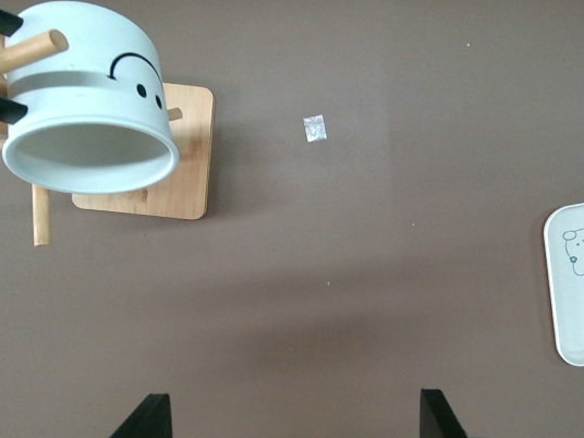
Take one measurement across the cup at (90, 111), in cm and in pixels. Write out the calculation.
Actual size ≈ 12.3 cm
Opposite edges: (90, 3), (90, 193)
Size in pixels = 193 - 3 = 190 px
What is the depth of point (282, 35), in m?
0.517
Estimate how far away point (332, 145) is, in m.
0.533
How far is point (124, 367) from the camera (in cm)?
55.0
